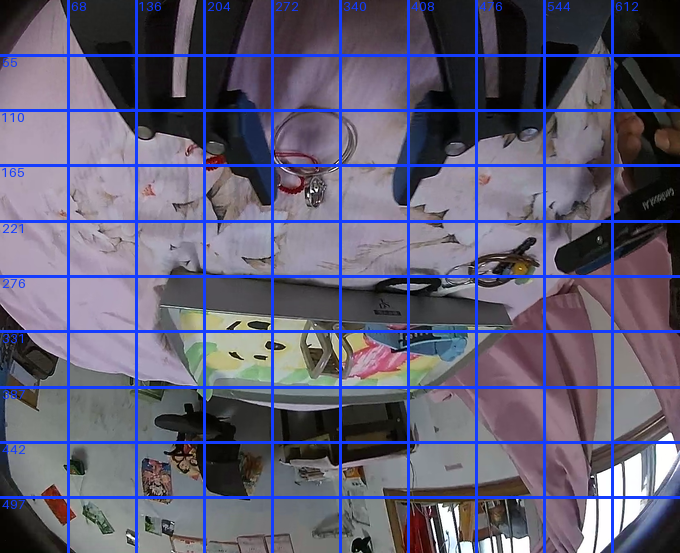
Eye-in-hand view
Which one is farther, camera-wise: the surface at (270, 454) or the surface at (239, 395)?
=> surface at (270, 454)
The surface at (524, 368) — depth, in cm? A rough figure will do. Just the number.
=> 47
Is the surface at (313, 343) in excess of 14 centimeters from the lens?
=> yes
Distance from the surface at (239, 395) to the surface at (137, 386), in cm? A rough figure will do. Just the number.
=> 172
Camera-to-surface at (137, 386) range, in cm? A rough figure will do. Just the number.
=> 130
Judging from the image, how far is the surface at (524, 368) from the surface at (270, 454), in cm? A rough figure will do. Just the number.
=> 192
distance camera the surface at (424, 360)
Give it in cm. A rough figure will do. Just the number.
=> 35
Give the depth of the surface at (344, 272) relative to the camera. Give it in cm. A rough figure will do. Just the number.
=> 19
